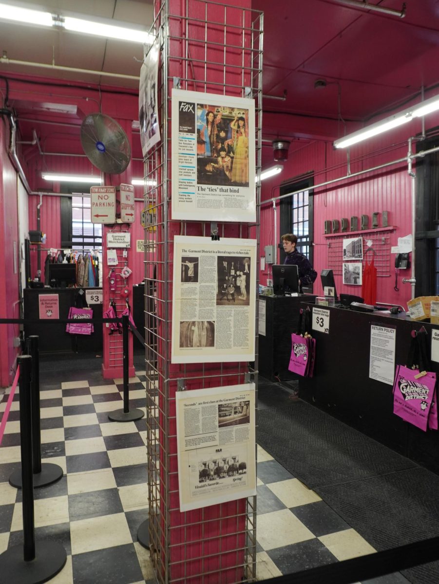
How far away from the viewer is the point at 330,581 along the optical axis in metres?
0.99

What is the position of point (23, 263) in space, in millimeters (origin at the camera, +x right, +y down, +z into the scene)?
(-3690, -546, 7855)

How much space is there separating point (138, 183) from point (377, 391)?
8.79 meters

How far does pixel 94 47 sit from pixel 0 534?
15.6 feet

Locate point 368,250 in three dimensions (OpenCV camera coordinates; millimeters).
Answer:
(2403, -663, 6719)

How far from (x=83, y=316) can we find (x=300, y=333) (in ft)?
12.6

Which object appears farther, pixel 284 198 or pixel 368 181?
pixel 284 198

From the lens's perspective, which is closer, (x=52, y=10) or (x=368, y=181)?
(x=52, y=10)

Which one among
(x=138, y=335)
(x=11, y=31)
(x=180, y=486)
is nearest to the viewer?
(x=180, y=486)

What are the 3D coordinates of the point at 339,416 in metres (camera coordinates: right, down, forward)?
(1.08, 1.11, 3.73)

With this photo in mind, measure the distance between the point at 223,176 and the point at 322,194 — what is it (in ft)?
23.0

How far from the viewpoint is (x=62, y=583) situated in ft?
6.02

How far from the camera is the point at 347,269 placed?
718 cm

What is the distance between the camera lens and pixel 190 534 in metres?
1.68

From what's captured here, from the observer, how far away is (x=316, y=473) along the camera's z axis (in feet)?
9.24

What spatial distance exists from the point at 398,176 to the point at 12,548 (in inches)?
248

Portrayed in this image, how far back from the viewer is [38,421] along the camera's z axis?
2.79 metres

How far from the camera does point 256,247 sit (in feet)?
5.26

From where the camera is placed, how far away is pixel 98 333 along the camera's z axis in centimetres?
686

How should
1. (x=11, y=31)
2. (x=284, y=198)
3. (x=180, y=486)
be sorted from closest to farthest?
(x=180, y=486) < (x=11, y=31) < (x=284, y=198)

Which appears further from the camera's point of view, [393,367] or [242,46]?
[393,367]

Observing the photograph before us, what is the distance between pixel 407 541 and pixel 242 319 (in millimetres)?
1529

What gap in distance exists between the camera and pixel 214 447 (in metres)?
1.62
